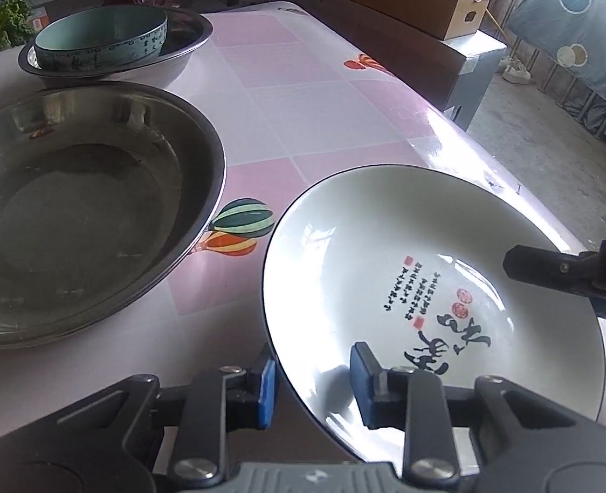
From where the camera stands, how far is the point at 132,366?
16.1cm

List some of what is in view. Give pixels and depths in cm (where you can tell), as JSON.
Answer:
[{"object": "smaller steel basin", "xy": [182, 46]}, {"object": "large steel basin", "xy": [58, 208], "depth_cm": 20.4}, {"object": "teal bowl", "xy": [101, 38], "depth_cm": 30.0}, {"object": "pink patterned table", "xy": [311, 105], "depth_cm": 32.4}, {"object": "white plate", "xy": [430, 289], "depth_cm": 20.2}]

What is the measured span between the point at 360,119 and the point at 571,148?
5.923ft

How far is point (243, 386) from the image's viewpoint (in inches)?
4.04

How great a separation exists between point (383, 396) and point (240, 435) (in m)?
0.08

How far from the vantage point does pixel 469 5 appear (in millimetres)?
794

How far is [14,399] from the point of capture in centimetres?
13.6

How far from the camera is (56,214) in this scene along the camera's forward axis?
7.94 inches

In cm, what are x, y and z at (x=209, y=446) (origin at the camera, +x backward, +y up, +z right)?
(-6.6, -3.7, -1.7)

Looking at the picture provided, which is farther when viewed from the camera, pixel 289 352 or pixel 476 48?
pixel 476 48

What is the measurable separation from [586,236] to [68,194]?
57.43 inches

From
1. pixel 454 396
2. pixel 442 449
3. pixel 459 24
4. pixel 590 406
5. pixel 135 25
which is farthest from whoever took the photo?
pixel 459 24

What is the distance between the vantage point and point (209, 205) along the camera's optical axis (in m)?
0.18

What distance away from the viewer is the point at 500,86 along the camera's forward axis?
72.72 inches

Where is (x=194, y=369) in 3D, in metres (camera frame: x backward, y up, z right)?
(-0.166, -0.053, -0.048)

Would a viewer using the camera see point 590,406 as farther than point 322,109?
No

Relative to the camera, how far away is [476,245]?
21.2 cm

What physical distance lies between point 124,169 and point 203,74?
0.15 metres
